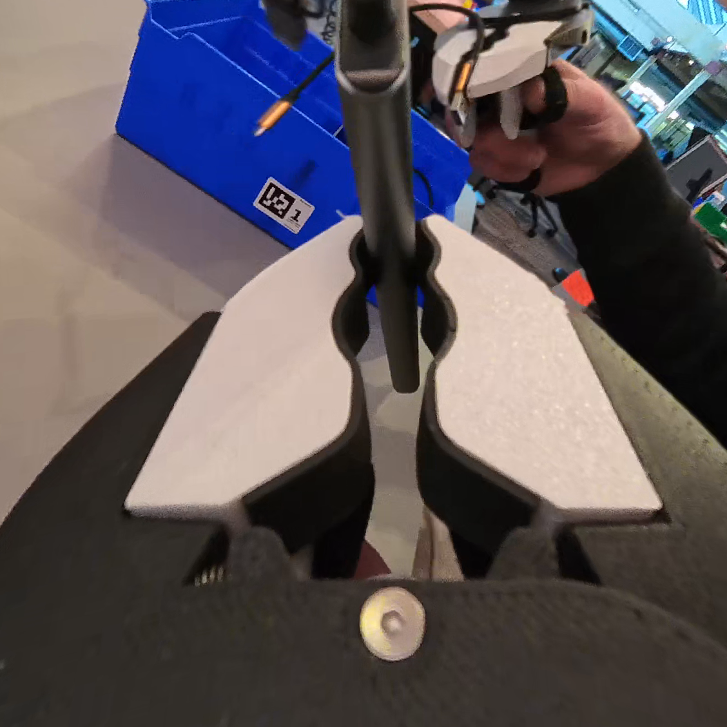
What depth would a depth sensor at the camera report for the hub at 376,113 in mm? Roughly is fine. Reply in plain English. Answer: The hub at 376,113 sits about 71 millimeters away.
i need the depth for pixel 60,180
Report lengths in mm. Roughly is fine. Reply in plain English. Answer: It's roughly 317 millimeters from the lens.
What depth would a depth sensor at the camera report for pixel 171,534 in mm? Roughly is fine. Reply in plain English. Answer: About 67 millimeters from the camera.
So how far is the hub at 376,113 from pixel 171,534 in mm? Roughly is fine. Reply in plain English. Answer: approx 61 millimeters
which is nearer, pixel 13,348 or pixel 650,439
Reply in plain English. Answer: I'd say pixel 650,439.
